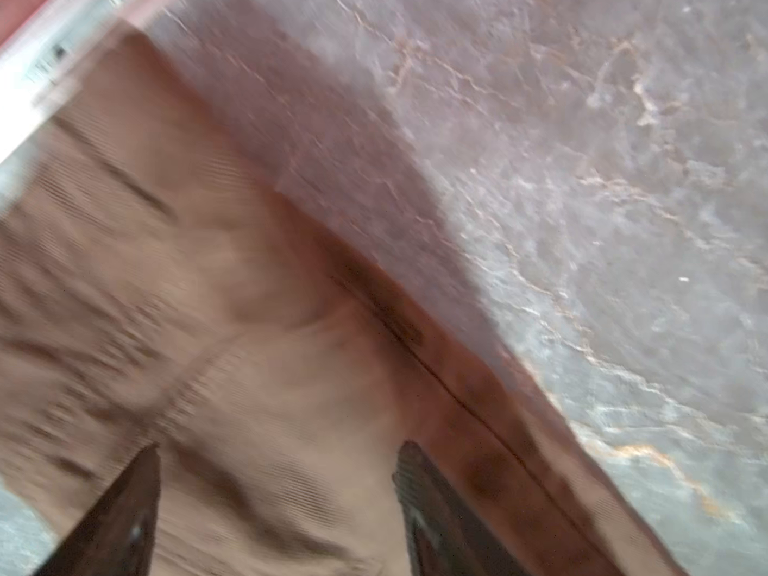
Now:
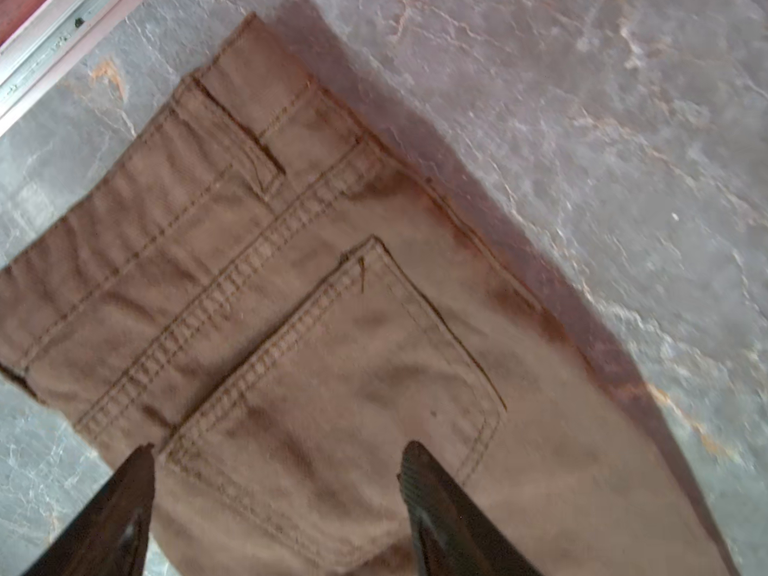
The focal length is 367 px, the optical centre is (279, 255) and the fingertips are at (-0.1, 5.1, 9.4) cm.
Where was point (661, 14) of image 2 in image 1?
[678, 70]
